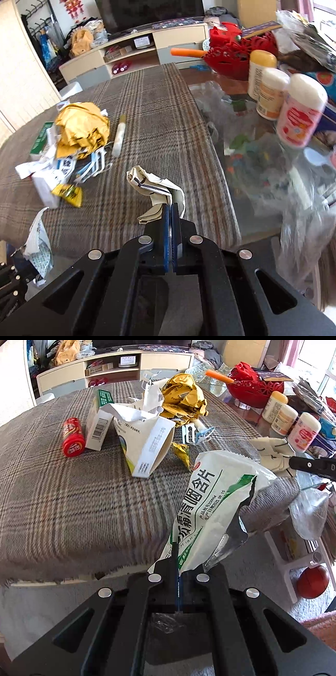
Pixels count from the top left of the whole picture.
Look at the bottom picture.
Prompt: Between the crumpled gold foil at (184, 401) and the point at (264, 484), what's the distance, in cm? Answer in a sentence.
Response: A straight line from the crumpled gold foil at (184, 401) to the point at (264, 484) would be 15.1 centimeters long.

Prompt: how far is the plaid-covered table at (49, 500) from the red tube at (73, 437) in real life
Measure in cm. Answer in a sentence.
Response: Between the red tube at (73, 437) and the plaid-covered table at (49, 500), the distance is 9.5 centimeters.

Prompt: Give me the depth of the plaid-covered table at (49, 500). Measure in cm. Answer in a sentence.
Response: Measured from the camera, the plaid-covered table at (49, 500) is 15.9 centimeters away.

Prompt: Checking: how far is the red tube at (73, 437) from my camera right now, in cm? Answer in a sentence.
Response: The z-distance from the camera to the red tube at (73, 437) is 18.3 centimeters.

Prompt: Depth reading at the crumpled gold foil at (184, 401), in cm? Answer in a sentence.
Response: The crumpled gold foil at (184, 401) has a depth from the camera of 16.9 centimeters.

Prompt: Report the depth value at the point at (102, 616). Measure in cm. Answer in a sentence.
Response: The picture puts the point at (102, 616) at a depth of 5.2 centimeters.

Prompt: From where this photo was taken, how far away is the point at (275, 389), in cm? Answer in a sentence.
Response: The camera is separated from the point at (275, 389) by 28.5 centimeters.

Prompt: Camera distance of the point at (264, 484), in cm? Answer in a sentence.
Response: The point at (264, 484) has a depth from the camera of 9.0 centimeters.

